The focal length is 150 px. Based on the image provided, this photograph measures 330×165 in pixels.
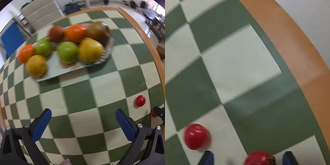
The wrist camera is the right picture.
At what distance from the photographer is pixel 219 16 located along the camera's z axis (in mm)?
206

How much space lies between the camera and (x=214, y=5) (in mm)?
216

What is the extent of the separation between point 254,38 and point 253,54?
0.96 inches

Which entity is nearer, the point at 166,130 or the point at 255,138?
the point at 255,138

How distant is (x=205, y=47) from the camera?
0.20m

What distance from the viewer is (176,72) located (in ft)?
0.67

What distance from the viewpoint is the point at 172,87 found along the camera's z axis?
19.9 centimetres

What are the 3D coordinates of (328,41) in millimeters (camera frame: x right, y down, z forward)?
(536, -310, 860)

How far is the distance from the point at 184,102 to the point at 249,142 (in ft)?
0.35

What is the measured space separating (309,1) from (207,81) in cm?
116.1

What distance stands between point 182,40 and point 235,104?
0.14 m

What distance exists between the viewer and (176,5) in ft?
0.82

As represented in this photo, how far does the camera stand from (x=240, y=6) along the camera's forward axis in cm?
20.0

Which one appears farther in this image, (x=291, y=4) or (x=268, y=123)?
(x=291, y=4)

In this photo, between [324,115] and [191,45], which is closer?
[324,115]

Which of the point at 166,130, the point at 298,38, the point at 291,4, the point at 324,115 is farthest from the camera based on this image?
the point at 291,4

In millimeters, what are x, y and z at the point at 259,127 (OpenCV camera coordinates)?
(14, 49, 154)

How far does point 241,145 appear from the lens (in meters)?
0.15

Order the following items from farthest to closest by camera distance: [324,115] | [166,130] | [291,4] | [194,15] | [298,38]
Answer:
[291,4], [194,15], [166,130], [298,38], [324,115]

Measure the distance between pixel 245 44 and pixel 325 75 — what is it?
0.334ft

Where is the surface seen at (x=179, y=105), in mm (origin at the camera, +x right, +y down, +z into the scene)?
(-96, 29, 189)

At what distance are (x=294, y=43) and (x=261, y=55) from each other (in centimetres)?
4.2

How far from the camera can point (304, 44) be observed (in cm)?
16.2
